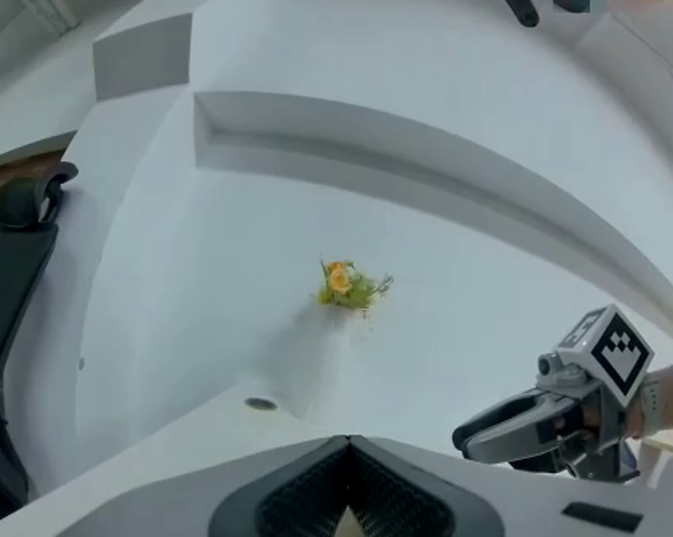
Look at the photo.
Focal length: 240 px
The spot at pixel (283, 382) lies at roughly 541 millimeters from the camera.
Relative to the camera, the spot at pixel (419, 401) sits at a depth of 544 millimeters.
The estimated depth of the spot at pixel (262, 111) from the camera is 636 millimeters.
The spot at pixel (414, 459) lies at roughly 74 millimeters from the camera.
From the viewpoint of this photo, the spot at pixel (557, 330) is 616 millimeters away.
